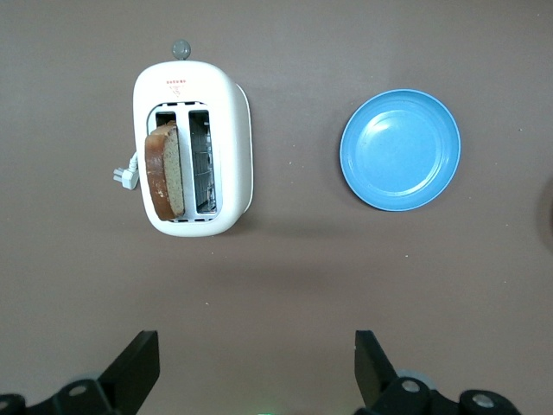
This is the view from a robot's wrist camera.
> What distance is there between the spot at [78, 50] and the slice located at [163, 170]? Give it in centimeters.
approx. 36.4 cm
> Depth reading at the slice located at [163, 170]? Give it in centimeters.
approx. 35.5 cm
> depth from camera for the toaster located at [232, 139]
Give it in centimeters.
approx. 42.1 cm
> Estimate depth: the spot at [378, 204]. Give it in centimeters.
approx. 57.3 cm
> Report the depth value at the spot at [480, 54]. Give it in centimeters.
approx. 54.0 cm
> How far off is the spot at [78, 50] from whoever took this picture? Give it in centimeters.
approx. 55.0 cm
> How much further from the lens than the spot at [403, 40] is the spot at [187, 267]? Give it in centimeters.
approx. 8.1 cm
